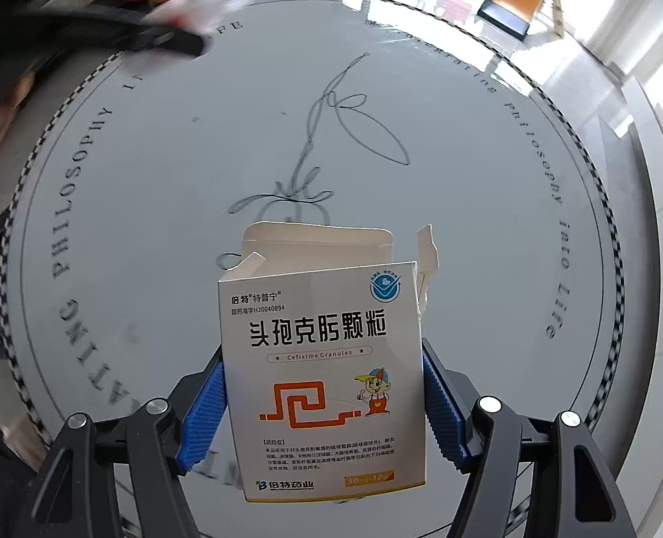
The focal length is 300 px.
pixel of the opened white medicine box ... (323, 380)
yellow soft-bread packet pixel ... Not in view
